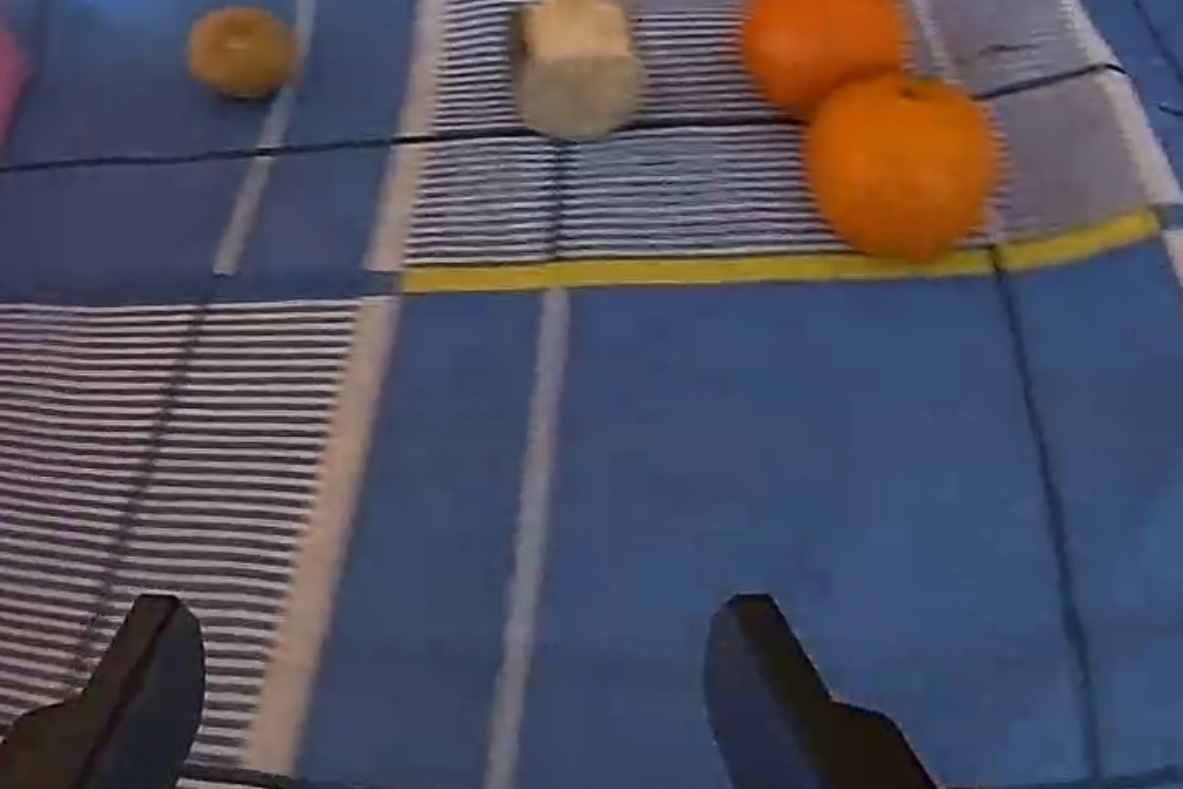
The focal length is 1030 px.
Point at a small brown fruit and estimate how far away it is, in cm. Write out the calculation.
Position in the image: (243, 52)
Edges: (188, 48), (296, 59)
Apparent size = sqrt((296 - 188)^2 + (59 - 48)^2) = 109 px
True size: about 2.9 cm
Distance from the camera = focal length * true size / apparent size = 1030 * 2.9 / 109 = 27.4 cm
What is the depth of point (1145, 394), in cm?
15.7
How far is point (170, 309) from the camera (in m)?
0.228
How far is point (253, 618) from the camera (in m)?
0.173
